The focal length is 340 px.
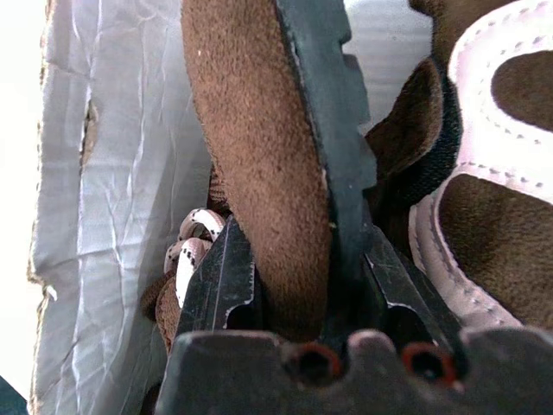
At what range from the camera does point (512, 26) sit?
0.078m

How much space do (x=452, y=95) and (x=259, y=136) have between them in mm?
60

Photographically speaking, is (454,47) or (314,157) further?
(454,47)

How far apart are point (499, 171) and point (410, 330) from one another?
4.6cm

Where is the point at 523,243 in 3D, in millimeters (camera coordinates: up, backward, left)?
(-8, -74, -55)

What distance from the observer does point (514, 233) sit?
0.247 feet

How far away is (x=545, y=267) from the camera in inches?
2.73

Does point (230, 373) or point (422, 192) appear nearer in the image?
point (230, 373)

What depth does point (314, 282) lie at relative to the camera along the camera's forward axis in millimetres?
63

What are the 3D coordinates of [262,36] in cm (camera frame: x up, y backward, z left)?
(2.9, -5.8, 0.2)

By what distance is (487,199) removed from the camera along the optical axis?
0.082 m

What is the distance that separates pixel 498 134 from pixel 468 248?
0.029m

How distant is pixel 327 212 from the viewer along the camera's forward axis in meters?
0.060

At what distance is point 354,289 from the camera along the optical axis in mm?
69

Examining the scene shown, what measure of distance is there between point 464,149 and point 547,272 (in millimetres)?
35

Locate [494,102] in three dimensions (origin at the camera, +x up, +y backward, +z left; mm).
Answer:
(25, -82, -54)

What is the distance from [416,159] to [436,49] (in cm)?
3.1

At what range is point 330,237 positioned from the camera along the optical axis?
0.061 meters

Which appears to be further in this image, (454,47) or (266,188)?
(454,47)

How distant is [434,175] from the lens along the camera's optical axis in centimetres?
9.3
